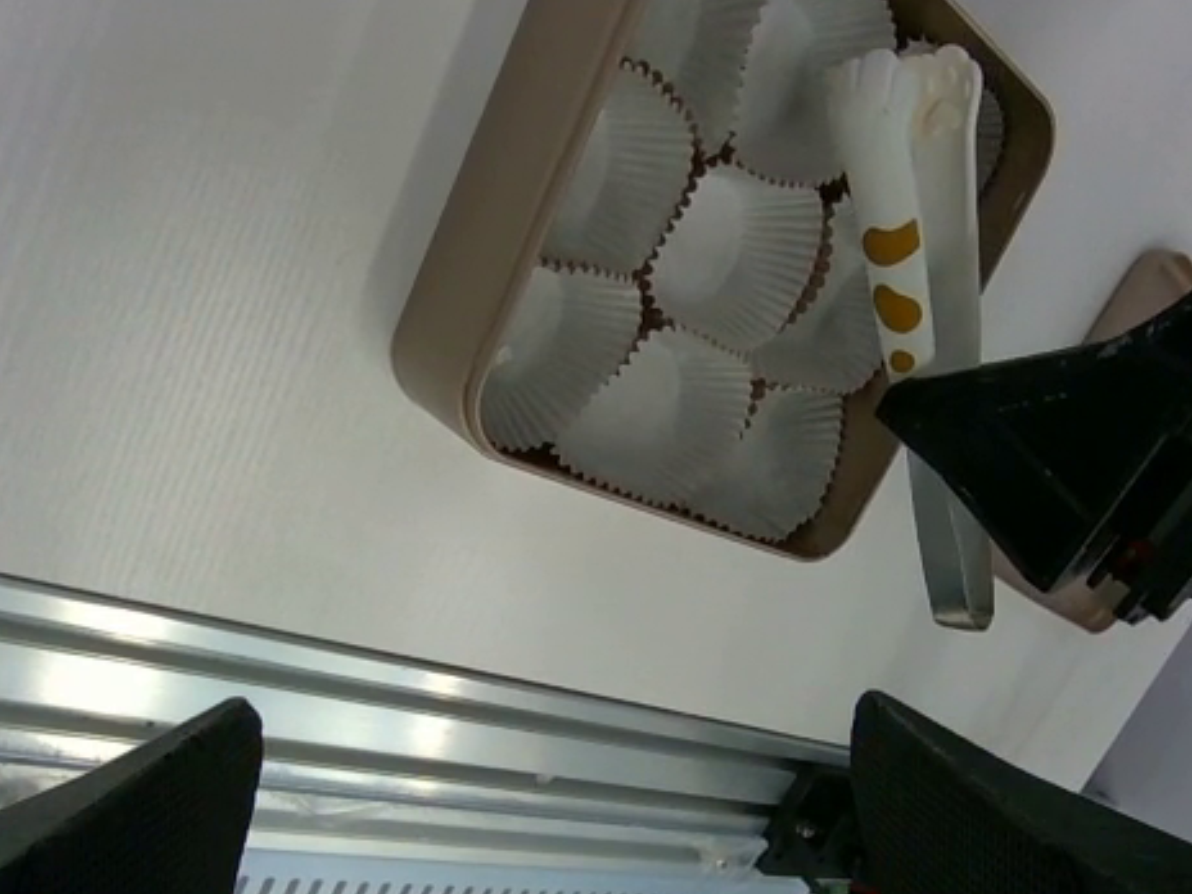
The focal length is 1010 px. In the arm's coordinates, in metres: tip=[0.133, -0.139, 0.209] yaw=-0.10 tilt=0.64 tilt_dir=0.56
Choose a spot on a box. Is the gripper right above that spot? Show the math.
Box: at (445, 301)
Where the gripper would land: (212, 374)
Offset right in the image ≈ 0.066 m
Offset up in the image ≈ 0.019 m
Image right, in the arm's axes = (cos(yaw), sin(yaw)) = (cos(-0.10), sin(-0.10)) = (0.995, -0.100)
Image up, in the arm's axes = (-sin(yaw), cos(yaw)) = (0.100, 0.995)
Move = offset right × image right + offset up × image up = 0.066 × (0.995, -0.100) + 0.019 × (0.100, 0.995) = (0.068, 0.012) m
Target = tip + move = (0.133, -0.139) + (0.068, 0.012) = (0.201, -0.127) m
Distance to move = √(0.068² + 0.012²) = 0.069 m
Lined up (within 0.02 m)? 0.069 ≥ 0.02, so no
